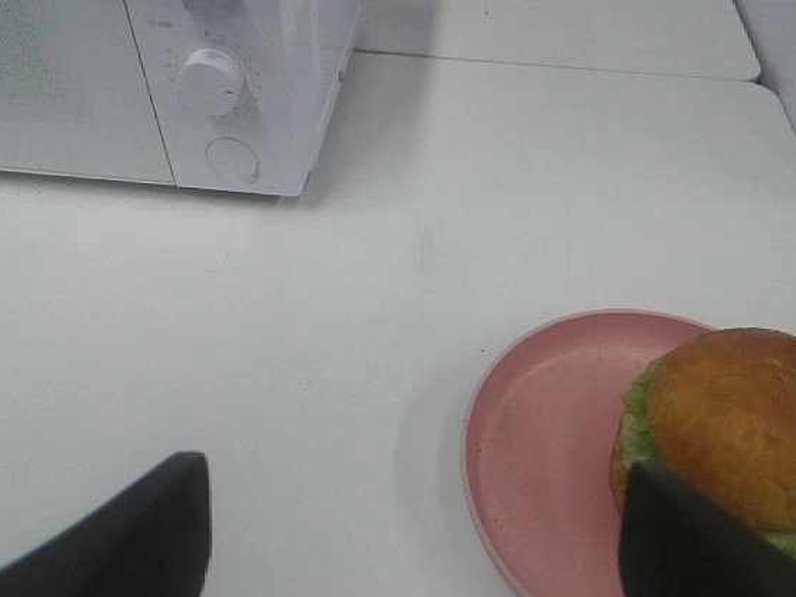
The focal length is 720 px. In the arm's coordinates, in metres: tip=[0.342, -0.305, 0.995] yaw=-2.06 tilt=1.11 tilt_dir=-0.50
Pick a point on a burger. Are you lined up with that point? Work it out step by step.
Burger: at (756, 434)
Where the gripper would land if lowered straight down: below the picture
Error right in the picture ≈ 0.145 m
Error up in the picture ≈ 0.108 m
Picture right, in the arm's axes = (cos(yaw), sin(yaw)) = (cos(-2.06), sin(-2.06)) = (-0.470, -0.883)
Picture up, in the arm's axes = (-sin(yaw), cos(yaw)) = (0.883, -0.470)
Move = error right × picture right + error up × picture up = 0.145 × (-0.470, -0.883) + 0.108 × (0.883, -0.470) = (0.027, -0.179) m
Goal = tip + move = (0.342, -0.305) + (0.027, -0.179) = (0.369, -0.484) m
Length of the move = √(0.027² + (-0.179)²) = 0.181 m
Lined up (within 0.02 m)? 0.181 ≥ 0.02, so no
